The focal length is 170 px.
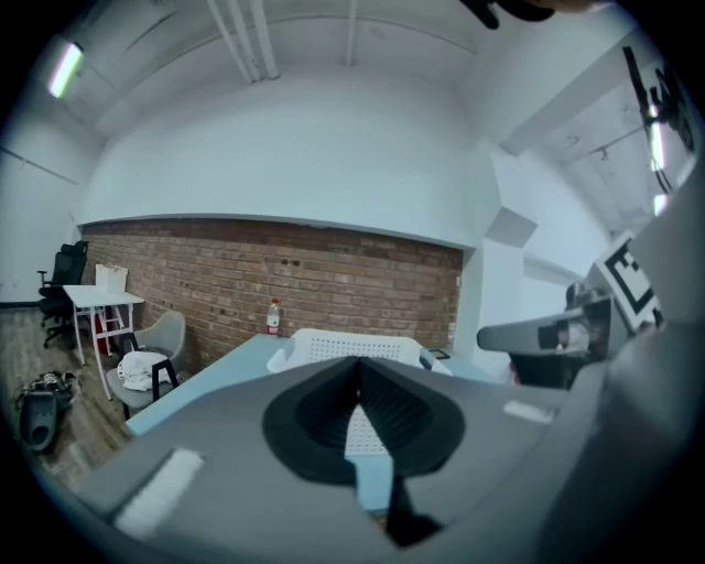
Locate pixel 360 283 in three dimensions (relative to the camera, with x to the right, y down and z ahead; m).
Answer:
(0.041, 0.047, 0.958)

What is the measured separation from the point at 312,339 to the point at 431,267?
846mm

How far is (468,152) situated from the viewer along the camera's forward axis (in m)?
0.932

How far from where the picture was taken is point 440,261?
3.310ft

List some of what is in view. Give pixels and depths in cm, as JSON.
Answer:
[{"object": "basket", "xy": [356, 346], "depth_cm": 49.2}, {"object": "bottle", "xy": [273, 318], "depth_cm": 82.8}]

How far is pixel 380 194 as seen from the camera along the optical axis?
33.44 inches

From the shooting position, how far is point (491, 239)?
2.777 ft

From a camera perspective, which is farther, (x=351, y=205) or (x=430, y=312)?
(x=430, y=312)

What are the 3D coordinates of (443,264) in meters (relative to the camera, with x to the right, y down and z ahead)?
(0.585, -0.070, 1.010)

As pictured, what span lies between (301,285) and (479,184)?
1.279 m

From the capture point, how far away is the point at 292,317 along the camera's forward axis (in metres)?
0.914

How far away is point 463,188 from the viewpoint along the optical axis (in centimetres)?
90.8

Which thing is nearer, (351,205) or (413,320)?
(351,205)

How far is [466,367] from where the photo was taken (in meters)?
0.694

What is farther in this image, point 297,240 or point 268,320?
point 297,240

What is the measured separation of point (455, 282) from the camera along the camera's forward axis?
1013 mm

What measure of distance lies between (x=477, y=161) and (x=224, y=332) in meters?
1.990

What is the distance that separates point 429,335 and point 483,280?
0.471 metres
